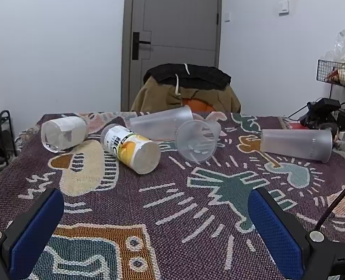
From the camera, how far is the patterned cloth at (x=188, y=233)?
26.4 centimeters
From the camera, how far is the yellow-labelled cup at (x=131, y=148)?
37.3 centimeters
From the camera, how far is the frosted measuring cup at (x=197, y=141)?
44.2 centimeters
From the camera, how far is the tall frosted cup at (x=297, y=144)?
47.6 centimeters
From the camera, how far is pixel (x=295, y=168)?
44.1 centimeters
